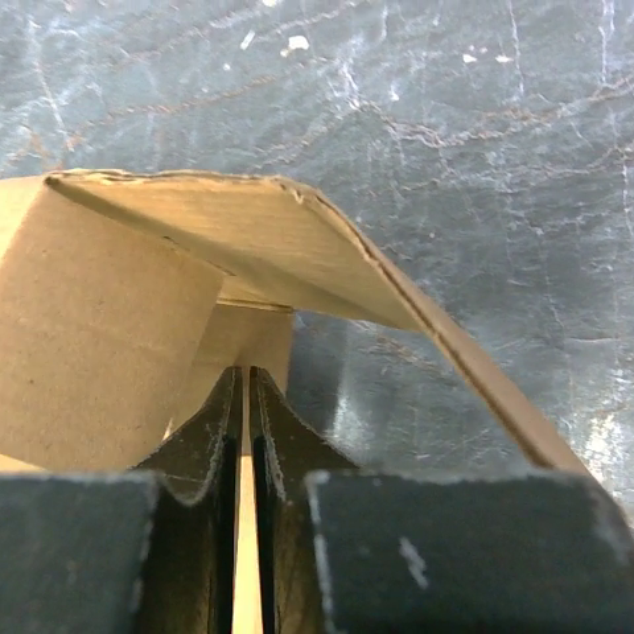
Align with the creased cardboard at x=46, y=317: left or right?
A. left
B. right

A

